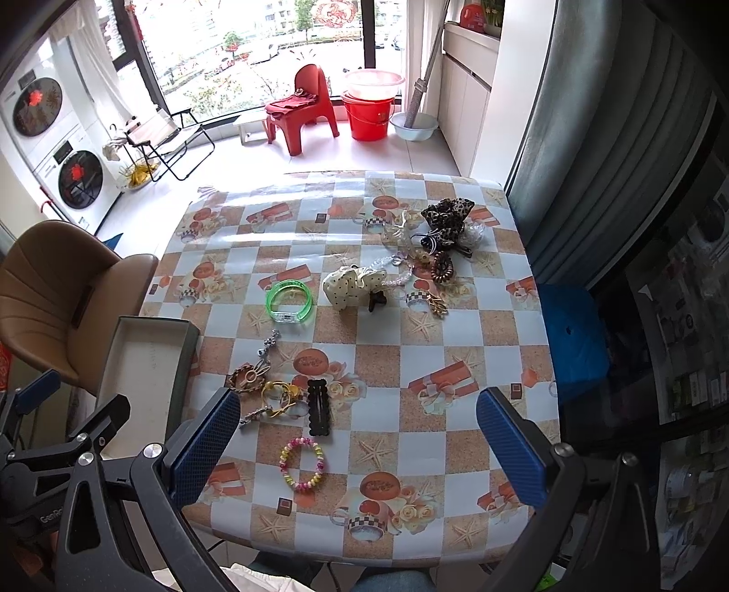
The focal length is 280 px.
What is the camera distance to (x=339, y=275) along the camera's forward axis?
409mm

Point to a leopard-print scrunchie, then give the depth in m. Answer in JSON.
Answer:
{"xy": [447, 216], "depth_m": 0.477}

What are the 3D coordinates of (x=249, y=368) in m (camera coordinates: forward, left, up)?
(0.410, 0.168, -0.089)

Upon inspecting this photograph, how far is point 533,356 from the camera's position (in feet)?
1.295

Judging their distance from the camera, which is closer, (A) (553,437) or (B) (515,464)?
(B) (515,464)

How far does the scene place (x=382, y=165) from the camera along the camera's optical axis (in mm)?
1536

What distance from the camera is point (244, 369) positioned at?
0.410 metres

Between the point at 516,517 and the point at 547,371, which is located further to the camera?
the point at 547,371

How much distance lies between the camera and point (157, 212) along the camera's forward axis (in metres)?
1.516

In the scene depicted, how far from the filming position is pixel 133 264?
0.707 metres

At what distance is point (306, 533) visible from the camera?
29.0 cm

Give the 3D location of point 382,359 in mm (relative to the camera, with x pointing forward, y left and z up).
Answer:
(411, -37, -72)

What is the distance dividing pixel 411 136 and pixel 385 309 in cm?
168.7

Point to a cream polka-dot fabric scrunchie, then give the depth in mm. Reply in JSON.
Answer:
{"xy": [353, 281], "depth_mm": 413}

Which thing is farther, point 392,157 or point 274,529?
point 392,157

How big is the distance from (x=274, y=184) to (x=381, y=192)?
0.839ft

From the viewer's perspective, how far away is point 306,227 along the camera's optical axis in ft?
1.761

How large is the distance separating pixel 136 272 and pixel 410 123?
5.912 ft

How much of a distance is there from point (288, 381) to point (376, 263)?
248mm
